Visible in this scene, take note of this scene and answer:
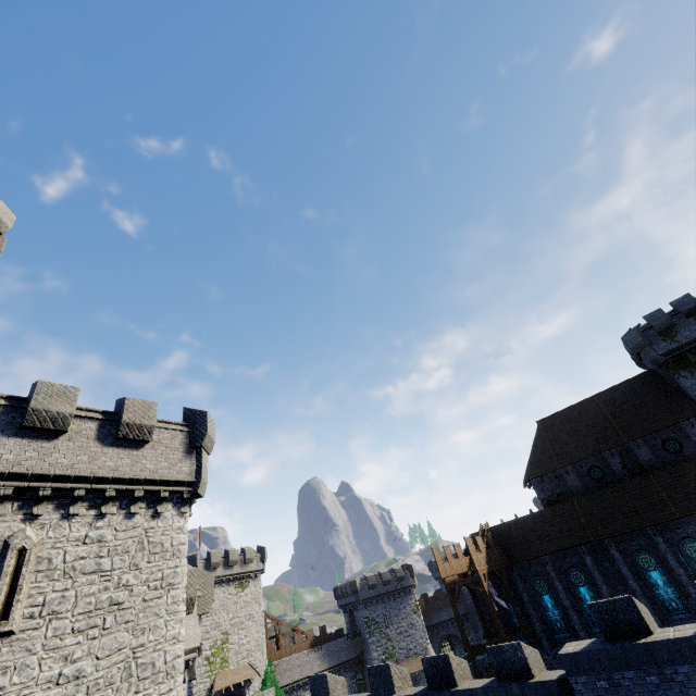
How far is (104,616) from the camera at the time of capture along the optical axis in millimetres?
11578

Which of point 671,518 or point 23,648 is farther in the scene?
point 671,518

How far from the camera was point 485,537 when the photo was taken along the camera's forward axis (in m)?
29.9

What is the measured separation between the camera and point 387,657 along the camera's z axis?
5069 centimetres

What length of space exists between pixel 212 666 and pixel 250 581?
9212 millimetres

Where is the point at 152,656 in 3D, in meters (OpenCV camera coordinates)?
(-6.67, 10.53, 11.88)

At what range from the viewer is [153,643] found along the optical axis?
12086 mm

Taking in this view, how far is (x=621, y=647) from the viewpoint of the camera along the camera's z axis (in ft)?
33.1

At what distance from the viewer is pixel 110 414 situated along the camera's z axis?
1484 centimetres

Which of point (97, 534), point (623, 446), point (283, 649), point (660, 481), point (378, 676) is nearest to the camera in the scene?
point (97, 534)

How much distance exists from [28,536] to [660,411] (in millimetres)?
41478

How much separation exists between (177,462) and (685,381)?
38403mm

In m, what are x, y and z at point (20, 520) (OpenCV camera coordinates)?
(-10.71, 5.63, 11.37)

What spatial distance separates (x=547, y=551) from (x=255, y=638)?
37.6 meters

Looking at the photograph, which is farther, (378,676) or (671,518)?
(671,518)

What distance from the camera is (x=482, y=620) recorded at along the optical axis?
28.2m

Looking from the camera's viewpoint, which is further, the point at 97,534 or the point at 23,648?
the point at 97,534

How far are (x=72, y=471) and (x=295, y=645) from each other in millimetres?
51310

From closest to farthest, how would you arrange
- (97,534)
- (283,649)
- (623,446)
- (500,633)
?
(97,534), (500,633), (623,446), (283,649)

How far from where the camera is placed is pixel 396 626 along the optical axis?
5328 cm

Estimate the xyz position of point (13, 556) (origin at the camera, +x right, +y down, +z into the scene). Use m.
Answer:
(-10.32, 6.43, 10.74)

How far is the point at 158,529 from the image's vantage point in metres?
14.1

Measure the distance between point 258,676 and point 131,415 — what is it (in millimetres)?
45601
